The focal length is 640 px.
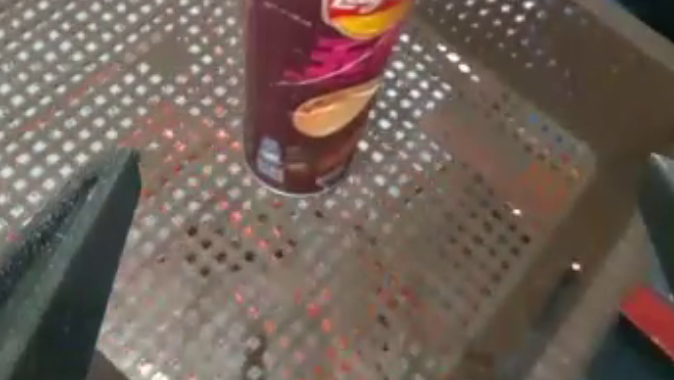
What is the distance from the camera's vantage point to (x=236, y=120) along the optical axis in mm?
389

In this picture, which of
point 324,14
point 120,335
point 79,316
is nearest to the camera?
point 79,316

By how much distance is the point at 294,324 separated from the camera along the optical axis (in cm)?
34.2

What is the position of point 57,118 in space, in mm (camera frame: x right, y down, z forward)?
(-159, -41, 372)

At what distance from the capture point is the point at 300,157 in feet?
1.098

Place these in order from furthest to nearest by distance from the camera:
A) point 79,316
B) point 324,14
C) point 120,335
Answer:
1. point 120,335
2. point 324,14
3. point 79,316

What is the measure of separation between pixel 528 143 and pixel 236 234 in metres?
0.192

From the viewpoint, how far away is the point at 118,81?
15.28 inches

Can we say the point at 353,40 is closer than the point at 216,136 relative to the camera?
Yes

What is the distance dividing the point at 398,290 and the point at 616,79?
18.3 cm

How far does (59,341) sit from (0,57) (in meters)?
0.345

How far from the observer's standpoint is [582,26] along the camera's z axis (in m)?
0.386

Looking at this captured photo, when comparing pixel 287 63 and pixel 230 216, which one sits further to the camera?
pixel 230 216

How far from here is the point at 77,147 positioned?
365 millimetres

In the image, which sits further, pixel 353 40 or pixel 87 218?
pixel 353 40

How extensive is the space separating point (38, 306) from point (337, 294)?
10.79 inches

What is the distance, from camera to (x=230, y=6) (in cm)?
42.4

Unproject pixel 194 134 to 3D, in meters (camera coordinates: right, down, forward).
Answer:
(-0.083, -0.032, 0.381)

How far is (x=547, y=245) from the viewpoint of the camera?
38.1cm

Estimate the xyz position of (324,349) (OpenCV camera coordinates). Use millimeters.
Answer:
(-7, 84, 339)

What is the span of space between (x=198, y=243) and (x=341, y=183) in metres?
0.089

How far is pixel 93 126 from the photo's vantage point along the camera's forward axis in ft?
1.222

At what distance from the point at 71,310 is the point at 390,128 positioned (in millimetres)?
321
